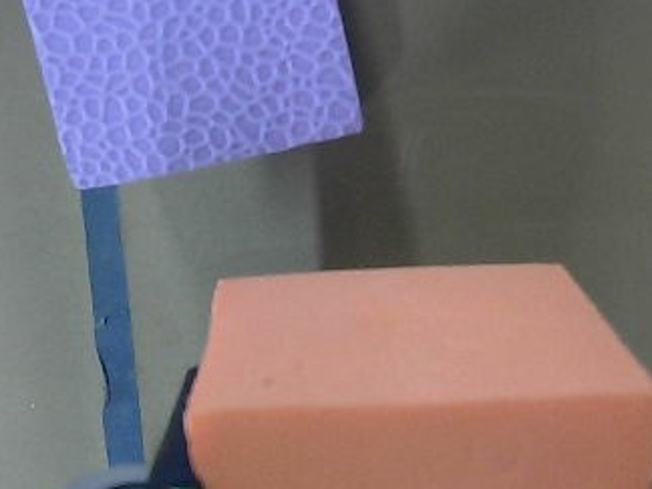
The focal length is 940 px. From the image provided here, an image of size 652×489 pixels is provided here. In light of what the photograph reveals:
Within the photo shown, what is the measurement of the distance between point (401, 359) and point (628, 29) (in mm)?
141

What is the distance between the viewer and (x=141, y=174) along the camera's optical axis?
0.182 meters

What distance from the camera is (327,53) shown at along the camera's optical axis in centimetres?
17.6

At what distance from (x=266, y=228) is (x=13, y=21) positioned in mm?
84

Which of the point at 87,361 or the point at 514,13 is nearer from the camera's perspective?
the point at 514,13

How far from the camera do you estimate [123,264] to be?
25.3cm

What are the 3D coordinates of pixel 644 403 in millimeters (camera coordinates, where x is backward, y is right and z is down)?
(-119, 40, 20)

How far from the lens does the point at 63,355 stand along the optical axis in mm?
259

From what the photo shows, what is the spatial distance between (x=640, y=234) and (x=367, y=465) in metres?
0.151

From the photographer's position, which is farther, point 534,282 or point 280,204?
point 280,204

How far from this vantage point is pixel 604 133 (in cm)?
24.1

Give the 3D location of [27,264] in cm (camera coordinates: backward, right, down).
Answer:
(-25.4, -8.0, 0.5)

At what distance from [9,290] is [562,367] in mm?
174

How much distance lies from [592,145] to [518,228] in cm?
2.9

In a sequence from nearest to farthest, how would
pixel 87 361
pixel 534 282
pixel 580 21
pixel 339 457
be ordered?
pixel 339 457 → pixel 534 282 → pixel 580 21 → pixel 87 361

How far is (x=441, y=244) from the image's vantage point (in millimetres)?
249

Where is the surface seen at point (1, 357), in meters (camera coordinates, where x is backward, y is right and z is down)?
(-0.260, -0.088, 0.030)

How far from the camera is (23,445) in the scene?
0.265 meters

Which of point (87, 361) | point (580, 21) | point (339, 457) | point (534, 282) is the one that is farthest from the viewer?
point (87, 361)

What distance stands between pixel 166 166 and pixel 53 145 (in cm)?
7.7

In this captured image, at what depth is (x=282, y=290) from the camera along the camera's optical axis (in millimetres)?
159

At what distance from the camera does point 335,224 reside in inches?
9.78
